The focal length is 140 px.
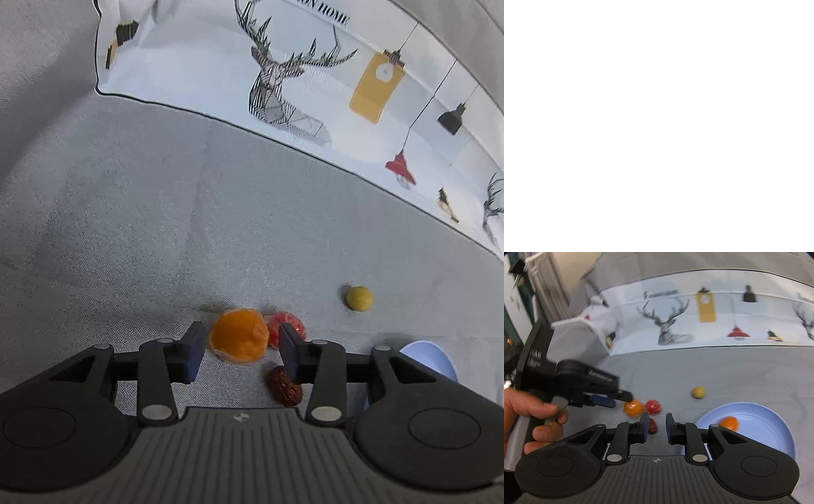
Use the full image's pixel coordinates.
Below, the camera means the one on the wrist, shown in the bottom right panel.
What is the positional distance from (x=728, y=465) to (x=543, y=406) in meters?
0.18

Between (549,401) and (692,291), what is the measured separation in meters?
0.52

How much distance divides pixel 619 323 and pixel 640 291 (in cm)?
15.1

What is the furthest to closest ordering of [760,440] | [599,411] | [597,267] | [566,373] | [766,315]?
[597,267], [766,315], [599,411], [760,440], [566,373]

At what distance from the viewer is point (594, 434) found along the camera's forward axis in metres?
0.08

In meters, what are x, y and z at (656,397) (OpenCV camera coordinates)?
(-0.003, 0.036, 0.328)

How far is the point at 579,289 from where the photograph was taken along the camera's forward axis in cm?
53.0

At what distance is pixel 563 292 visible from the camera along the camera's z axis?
67.7cm

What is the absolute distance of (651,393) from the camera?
1.118 feet

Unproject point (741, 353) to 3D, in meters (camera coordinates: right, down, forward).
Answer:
(0.238, -0.080, 0.358)

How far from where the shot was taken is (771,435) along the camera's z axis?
0.19 m

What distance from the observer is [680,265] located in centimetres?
38.5

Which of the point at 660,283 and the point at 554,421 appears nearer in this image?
the point at 554,421

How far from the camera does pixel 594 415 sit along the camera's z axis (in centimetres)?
33.2

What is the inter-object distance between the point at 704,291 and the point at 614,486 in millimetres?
548

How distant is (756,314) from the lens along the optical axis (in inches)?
15.37

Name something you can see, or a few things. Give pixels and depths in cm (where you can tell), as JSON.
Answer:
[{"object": "light blue plate", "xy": [765, 423], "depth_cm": 20.4}, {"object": "orange fruit", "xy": [633, 408], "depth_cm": 28.5}, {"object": "dark red date", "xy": [652, 426]}, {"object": "red fruit", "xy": [652, 406], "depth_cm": 28.7}, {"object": "small yellow fruit", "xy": [698, 392], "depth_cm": 29.6}]

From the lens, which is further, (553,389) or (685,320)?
(685,320)
